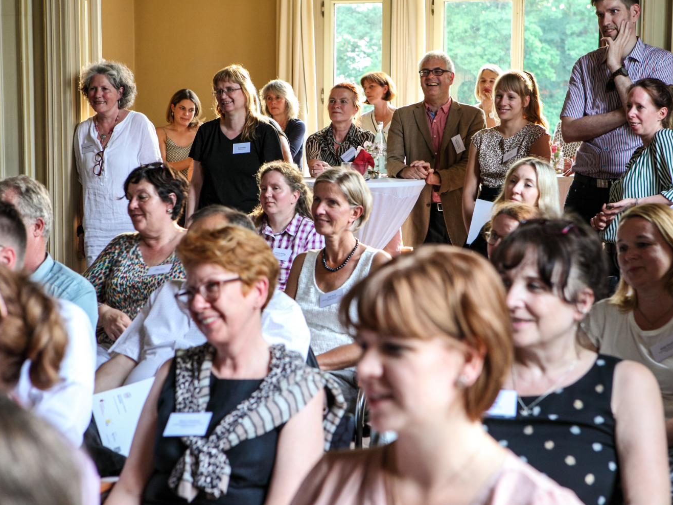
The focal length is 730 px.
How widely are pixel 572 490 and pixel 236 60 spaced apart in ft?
26.6

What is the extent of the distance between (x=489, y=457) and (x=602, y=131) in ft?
9.88

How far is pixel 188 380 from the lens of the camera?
5.65 feet

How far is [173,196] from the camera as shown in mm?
3297

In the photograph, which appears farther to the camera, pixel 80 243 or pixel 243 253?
pixel 80 243

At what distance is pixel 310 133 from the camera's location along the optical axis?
886cm

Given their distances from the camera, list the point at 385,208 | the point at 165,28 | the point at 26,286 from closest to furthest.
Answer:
the point at 26,286, the point at 385,208, the point at 165,28

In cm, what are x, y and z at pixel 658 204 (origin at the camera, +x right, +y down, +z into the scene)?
(99, -15, 223)

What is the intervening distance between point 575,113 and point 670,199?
0.77 metres

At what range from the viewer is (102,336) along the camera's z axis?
3.16 m

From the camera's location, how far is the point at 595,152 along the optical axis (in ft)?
12.4

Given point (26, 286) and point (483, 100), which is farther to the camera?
point (483, 100)

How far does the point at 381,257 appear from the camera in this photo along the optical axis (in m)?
3.18

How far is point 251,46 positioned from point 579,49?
12.9 ft

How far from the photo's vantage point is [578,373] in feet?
5.37

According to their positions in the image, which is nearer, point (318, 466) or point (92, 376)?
point (318, 466)

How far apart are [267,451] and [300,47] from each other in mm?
7535

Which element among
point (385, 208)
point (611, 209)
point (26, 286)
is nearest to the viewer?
point (26, 286)

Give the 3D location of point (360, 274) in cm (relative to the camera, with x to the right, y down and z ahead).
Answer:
(10, 9, 308)

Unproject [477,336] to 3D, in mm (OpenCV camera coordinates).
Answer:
(201, 120, 1037)

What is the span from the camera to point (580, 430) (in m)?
1.57

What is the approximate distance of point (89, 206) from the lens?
5426mm

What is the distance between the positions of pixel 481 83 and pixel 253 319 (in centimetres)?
515
